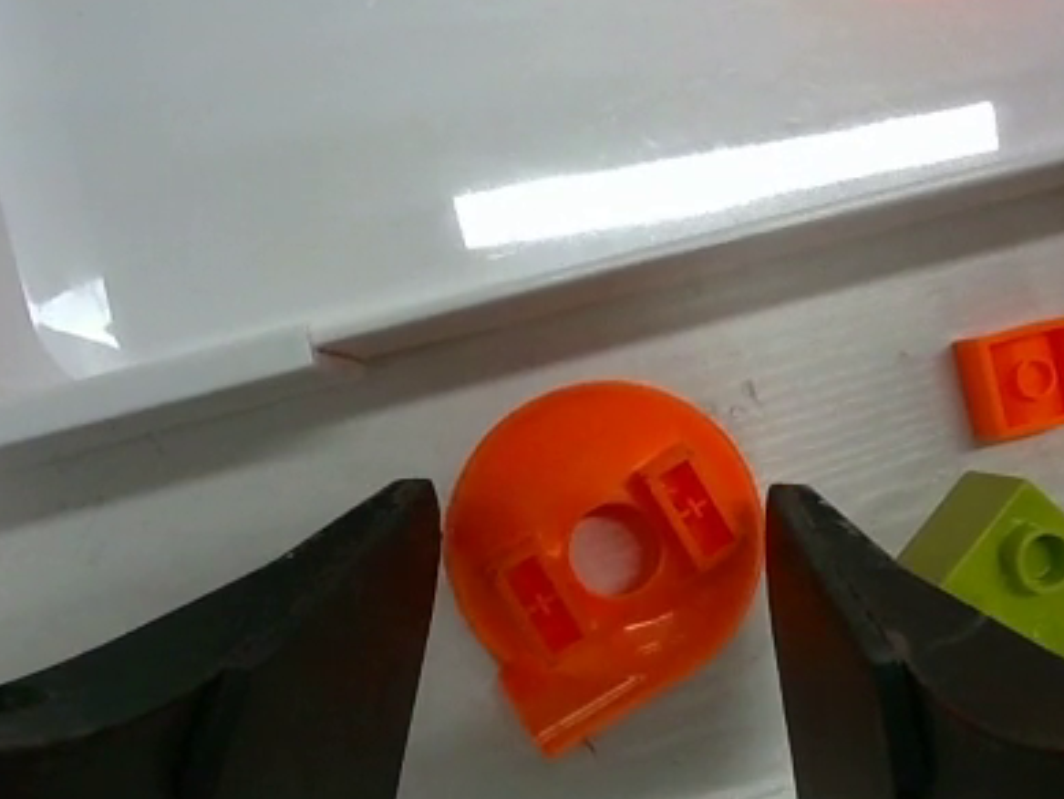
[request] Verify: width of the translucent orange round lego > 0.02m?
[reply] yes
